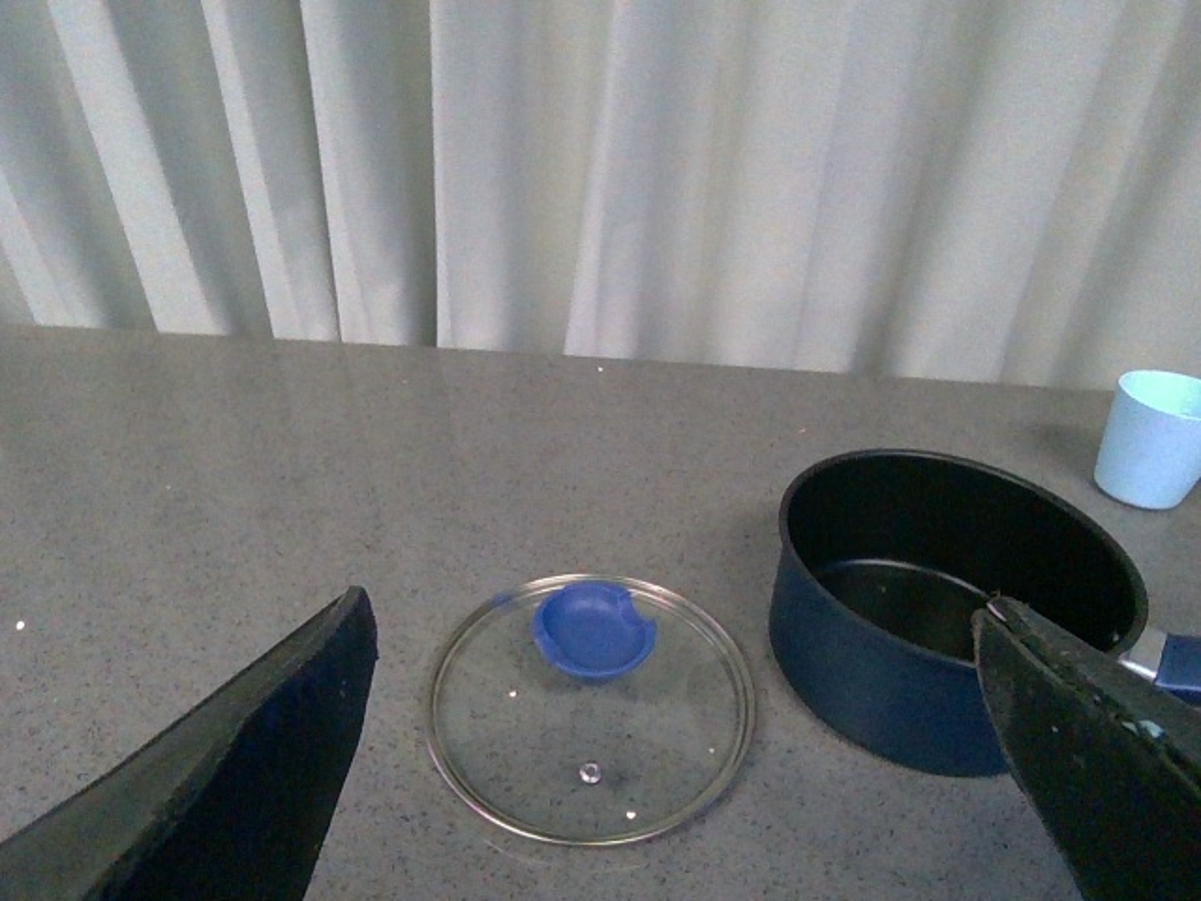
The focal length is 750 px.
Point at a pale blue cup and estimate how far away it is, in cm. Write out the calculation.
Pixel: (1149, 460)
Endpoints: (1140, 505), (1170, 373)
Size in the image = √((1170 - 1140)² + (505 - 373)²) = 135 px
Real size ≈ 10.4 cm
Depth = focal length × real size / size in the image = 750 × 10.4 / 135 = 57.8 cm
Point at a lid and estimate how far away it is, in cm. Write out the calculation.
Pixel: (590, 712)
Endpoints: (426, 709), (753, 709)
Size in the image = 753 - 426 = 327 px
Real size ≈ 16.5 cm
Depth = focal length × real size / size in the image = 750 × 16.5 / 327 = 37.8 cm
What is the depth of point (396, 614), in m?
0.436
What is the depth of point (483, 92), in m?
0.607
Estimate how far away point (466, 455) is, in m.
0.590
